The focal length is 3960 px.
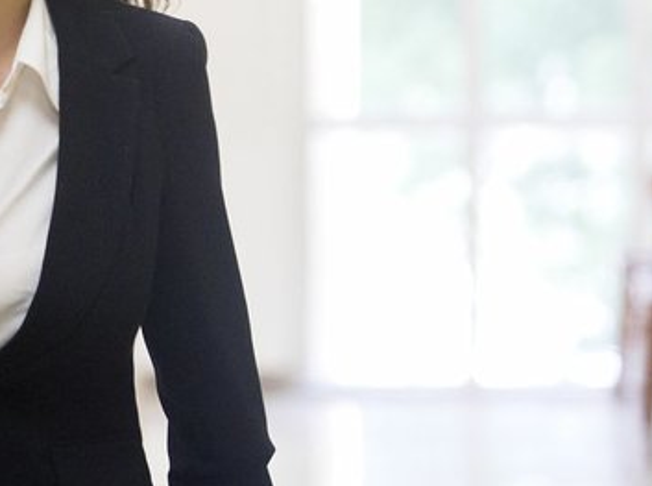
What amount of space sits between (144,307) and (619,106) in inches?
558

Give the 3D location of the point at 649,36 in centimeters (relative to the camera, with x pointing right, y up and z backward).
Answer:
(143, 91, -1755)

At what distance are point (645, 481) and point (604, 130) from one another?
440cm

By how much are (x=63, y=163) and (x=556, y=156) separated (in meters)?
14.3

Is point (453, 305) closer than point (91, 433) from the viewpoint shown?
No

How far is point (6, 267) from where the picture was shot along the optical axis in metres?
3.36

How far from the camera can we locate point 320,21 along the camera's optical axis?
17694 millimetres

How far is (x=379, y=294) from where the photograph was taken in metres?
17.7

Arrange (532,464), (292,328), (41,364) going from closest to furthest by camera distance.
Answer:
(41,364)
(532,464)
(292,328)

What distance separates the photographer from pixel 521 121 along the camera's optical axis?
694 inches

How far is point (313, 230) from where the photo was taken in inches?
694

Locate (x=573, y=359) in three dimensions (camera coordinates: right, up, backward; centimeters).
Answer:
(110, -51, -1761)

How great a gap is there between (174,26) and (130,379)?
337mm

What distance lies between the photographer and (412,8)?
1767 centimetres

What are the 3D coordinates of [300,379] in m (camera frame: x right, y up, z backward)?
(-0.11, -0.60, -17.48)

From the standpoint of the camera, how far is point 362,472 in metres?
13.7

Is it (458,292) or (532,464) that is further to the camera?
(458,292)

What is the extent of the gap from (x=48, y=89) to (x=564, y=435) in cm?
1184

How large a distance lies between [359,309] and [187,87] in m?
14.1

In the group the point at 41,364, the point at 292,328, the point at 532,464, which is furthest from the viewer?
the point at 292,328

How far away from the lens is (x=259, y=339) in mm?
17267

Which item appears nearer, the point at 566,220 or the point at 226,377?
the point at 226,377

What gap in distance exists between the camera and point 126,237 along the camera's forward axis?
3.42 metres
